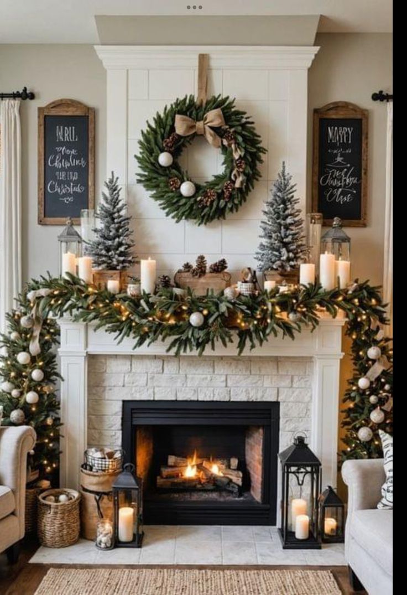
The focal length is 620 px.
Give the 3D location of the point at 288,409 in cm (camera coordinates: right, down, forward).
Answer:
(53, 70, 384)

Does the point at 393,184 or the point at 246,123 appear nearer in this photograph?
the point at 393,184

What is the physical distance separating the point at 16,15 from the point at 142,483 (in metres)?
2.98

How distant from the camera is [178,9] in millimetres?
3664

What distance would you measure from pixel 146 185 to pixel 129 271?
1.80ft

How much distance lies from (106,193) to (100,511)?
6.37 ft

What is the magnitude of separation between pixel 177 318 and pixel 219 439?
1007 mm

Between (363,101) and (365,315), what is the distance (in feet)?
4.72

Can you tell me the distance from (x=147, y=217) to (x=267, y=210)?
2.49 ft

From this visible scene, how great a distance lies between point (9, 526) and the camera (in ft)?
10.3

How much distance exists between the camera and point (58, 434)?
3758mm

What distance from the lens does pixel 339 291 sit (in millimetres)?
3602

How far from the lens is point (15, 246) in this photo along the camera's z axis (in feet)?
13.4

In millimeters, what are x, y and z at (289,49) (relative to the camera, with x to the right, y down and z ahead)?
(530, -1527, 3814)

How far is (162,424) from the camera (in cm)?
384

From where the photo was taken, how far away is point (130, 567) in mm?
3271

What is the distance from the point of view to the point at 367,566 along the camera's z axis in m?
2.80

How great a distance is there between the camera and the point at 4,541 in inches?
122

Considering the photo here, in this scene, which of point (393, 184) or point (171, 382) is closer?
point (393, 184)

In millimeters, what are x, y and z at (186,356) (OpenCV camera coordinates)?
(-107, 365, 3818)
